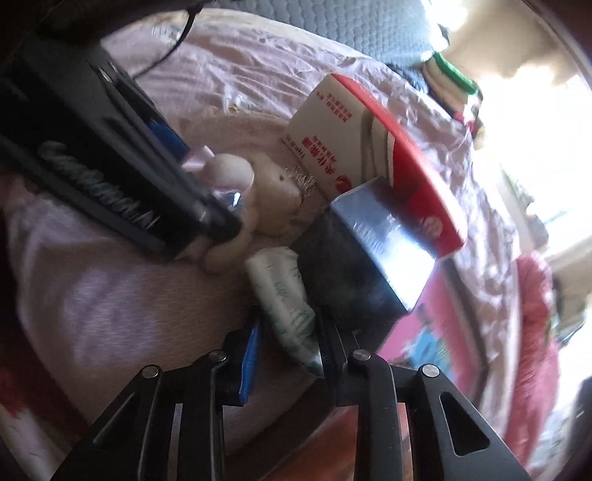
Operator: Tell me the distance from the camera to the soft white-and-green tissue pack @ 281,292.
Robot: 10.4 centimetres
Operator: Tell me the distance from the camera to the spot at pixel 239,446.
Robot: 8.5 centimetres
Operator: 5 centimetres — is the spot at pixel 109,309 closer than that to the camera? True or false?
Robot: false
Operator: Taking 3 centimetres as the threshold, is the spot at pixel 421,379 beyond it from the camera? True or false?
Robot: true
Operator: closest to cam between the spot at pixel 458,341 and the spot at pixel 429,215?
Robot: the spot at pixel 429,215
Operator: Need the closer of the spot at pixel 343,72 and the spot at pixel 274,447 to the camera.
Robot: the spot at pixel 274,447
